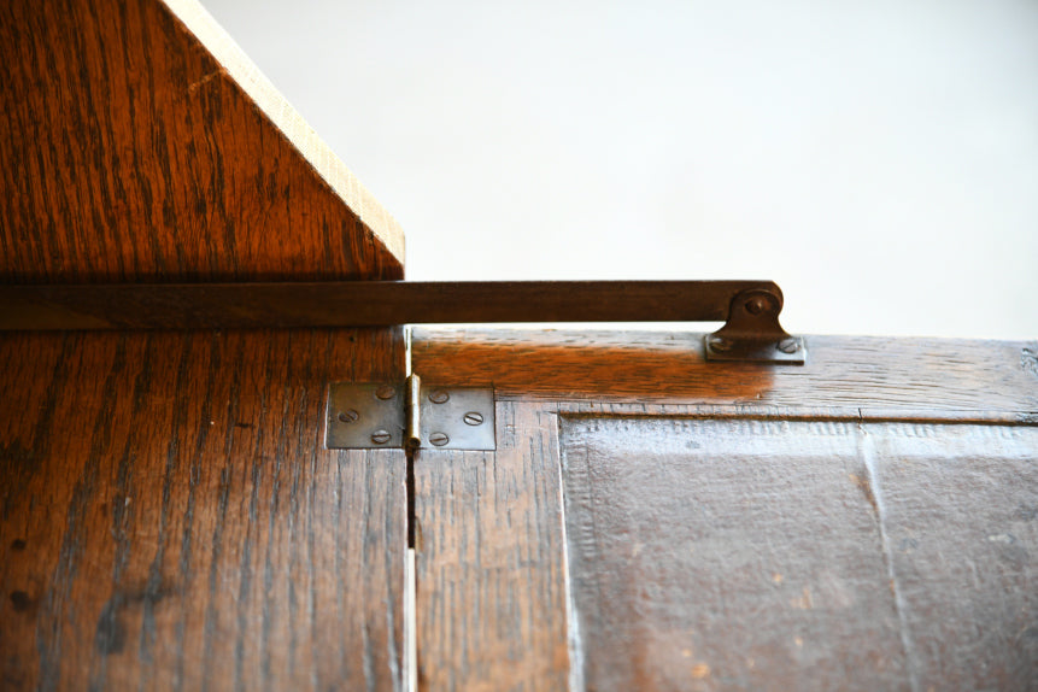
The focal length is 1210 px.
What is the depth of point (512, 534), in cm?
43.5
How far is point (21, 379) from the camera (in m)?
0.460
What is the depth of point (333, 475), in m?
0.442
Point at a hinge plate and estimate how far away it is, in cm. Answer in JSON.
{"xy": [392, 417], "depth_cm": 45.8}
